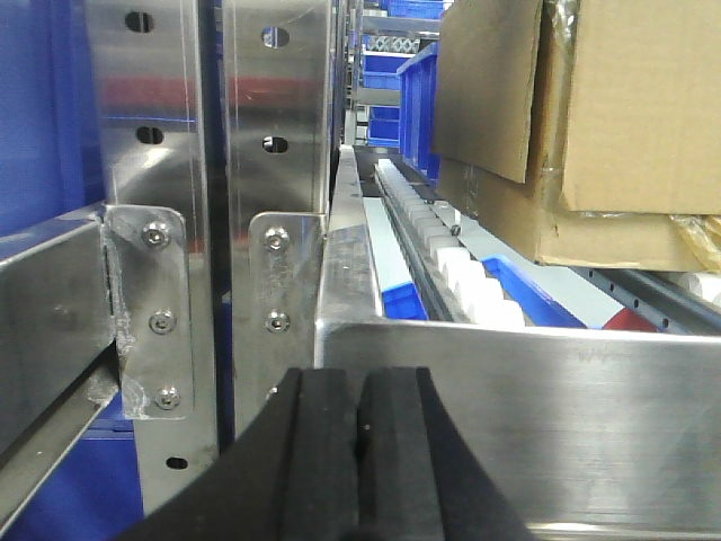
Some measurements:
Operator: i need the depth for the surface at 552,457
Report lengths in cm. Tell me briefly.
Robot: Its depth is about 17.6 centimeters.
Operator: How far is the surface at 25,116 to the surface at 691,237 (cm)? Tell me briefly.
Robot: roughly 37.8 centimeters
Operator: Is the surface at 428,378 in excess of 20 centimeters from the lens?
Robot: nope
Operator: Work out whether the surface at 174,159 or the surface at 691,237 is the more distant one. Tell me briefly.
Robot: Farther: the surface at 691,237
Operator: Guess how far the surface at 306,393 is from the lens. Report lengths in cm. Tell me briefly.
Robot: Maybe 9.9 centimeters.
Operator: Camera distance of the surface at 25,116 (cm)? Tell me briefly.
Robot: Roughly 26.4 centimeters.
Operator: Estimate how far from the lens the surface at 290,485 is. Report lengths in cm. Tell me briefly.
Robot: Roughly 7.6 centimeters from the viewpoint.
